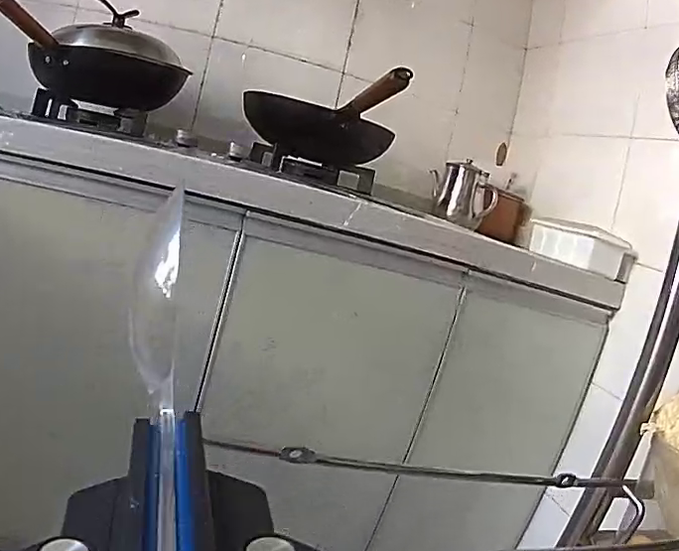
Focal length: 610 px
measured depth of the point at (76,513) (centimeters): 8.6
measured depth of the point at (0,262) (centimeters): 79.6
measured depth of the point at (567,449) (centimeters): 119.7
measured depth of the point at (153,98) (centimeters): 110.0
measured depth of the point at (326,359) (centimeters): 98.5
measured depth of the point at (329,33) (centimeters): 144.1
